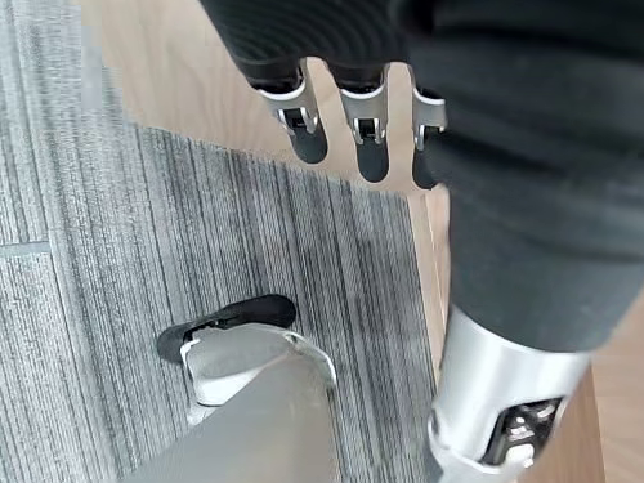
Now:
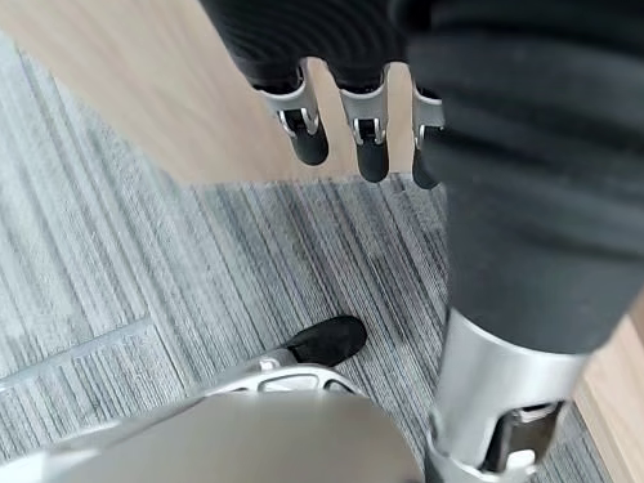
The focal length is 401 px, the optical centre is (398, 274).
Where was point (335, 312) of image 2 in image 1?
[254, 290]
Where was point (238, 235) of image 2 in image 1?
[173, 187]
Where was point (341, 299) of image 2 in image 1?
[264, 280]
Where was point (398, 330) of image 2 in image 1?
[313, 320]
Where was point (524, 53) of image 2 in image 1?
on the gripper
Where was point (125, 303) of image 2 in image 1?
[22, 220]
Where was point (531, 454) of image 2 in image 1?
on the gripper
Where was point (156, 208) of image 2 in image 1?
[88, 131]
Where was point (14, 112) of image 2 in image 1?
out of view
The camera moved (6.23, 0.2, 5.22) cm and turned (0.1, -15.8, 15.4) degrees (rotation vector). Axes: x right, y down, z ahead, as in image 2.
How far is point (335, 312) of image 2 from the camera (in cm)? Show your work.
In image 1: (254, 290)
Lens distortion: small
Without the rotation = (254, 290) rotated by (-0.1, 15.8, -15.4) degrees = (378, 311)
Disparity in x = 378 - 335 = 43 px
Pixels from centre = 378 - 398 = -20 px
Depth = (focal length * move right - pixels from centre * move ahead) / disparity = (401 * 6.23 - (-20) * 5.22) / 43 = (2498.23 - (-104.4)) / 43 = 2602.63 / 43 = 60.5 cm
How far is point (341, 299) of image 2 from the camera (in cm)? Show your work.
In image 1: (264, 280)
Lens distortion: small
Without the rotation = (264, 280) rotated by (-0.1, 15.8, -15.4) degrees = (384, 300)
Disparity in x = 384 - 341 = 43 px
Pixels from centre = 384 - 398 = -14 px
Depth = (focal length * move right - pixels from centre * move ahead) / disparity = (401 * 6.23 - (-14) * 5.22) / 43 = (2498.23 - (-73.08)) / 43 = 2571.31 / 43 = 59.8 cm
